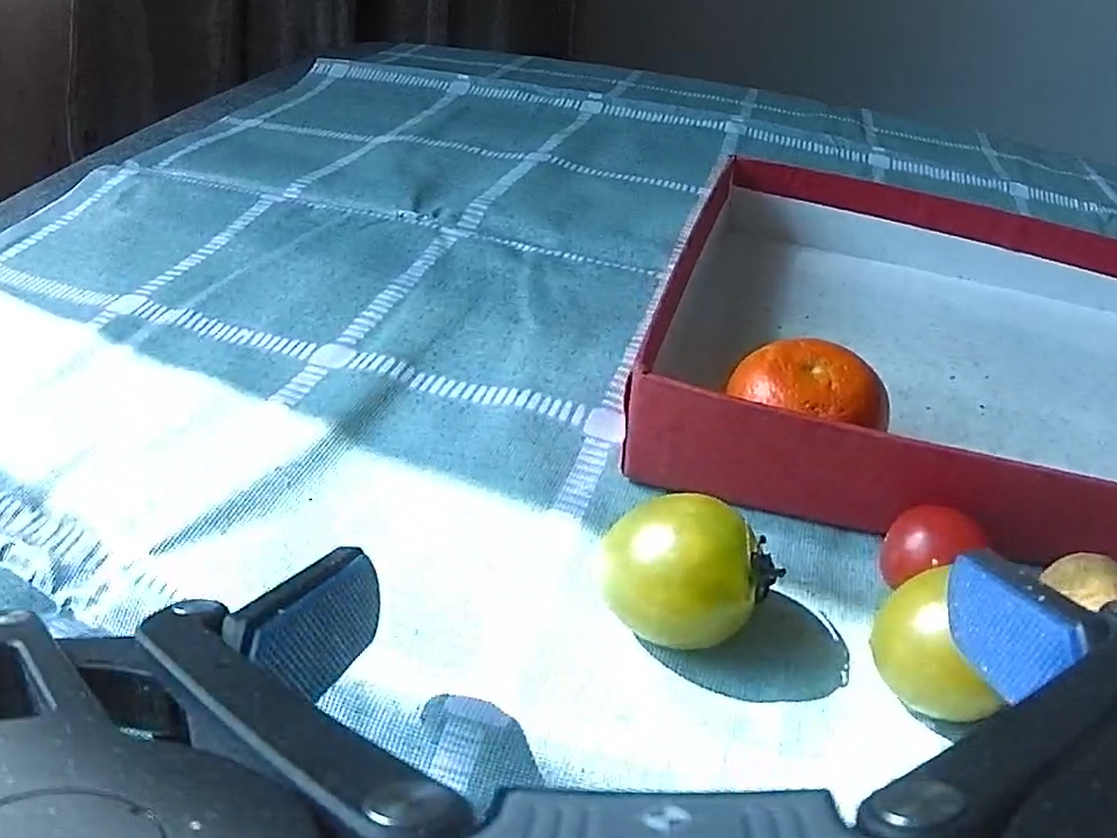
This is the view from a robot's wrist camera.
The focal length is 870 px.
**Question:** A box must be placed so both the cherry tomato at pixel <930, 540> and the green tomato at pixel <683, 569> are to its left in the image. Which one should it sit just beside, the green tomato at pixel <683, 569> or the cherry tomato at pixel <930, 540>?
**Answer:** The cherry tomato

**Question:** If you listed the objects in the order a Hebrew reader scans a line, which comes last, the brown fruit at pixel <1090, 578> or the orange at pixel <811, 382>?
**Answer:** The orange

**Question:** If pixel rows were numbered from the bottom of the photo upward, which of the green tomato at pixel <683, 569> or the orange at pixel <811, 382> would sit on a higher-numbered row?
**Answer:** The orange

